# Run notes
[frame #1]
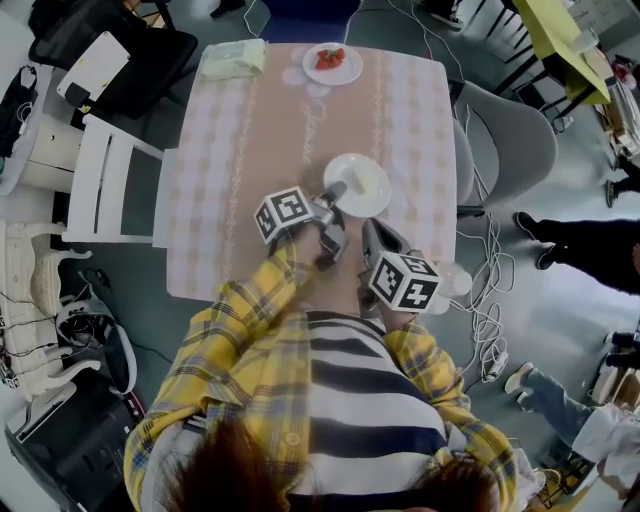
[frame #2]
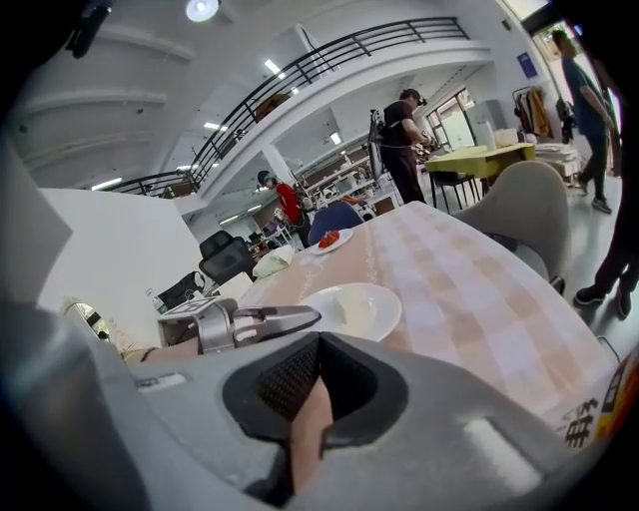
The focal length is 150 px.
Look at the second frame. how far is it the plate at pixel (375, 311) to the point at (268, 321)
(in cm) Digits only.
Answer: 13.0
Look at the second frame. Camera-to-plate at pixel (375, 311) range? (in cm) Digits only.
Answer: 18.1
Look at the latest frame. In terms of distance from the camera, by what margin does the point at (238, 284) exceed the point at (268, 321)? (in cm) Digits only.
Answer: 113.3
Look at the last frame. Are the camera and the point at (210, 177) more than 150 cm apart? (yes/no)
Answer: yes
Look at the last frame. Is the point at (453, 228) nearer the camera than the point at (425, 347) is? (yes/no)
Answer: no
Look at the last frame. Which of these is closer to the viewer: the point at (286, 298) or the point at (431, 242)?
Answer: point at (431, 242)
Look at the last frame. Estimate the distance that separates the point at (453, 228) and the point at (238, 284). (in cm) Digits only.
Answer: 148.7
